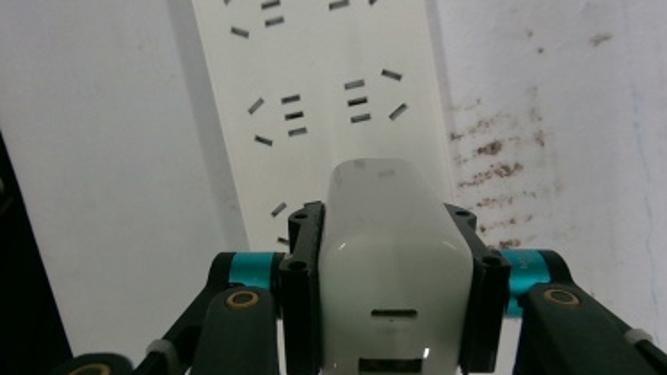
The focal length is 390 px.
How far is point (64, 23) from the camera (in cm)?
18.7
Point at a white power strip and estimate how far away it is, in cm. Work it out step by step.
Position in the image: (321, 64)
Endpoints: (222, 128), (437, 79)
Size in the image = sqrt((437 - 222)**2 + (128 - 79)**2) = 221 px
Actual size ~ 8.5 cm
Distance = focal length * actual size / size in the image = 390 * 8.5 / 221 = 15.0 cm
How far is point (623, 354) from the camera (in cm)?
5.7
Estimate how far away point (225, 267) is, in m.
0.086
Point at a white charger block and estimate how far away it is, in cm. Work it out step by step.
Position in the image: (397, 267)
Endpoints: (321, 293), (468, 293)
Size in the image = 468 - 321 = 147 px
Actual size ~ 2.9 cm
Distance = focal length * actual size / size in the image = 390 * 2.9 / 147 = 7.7 cm
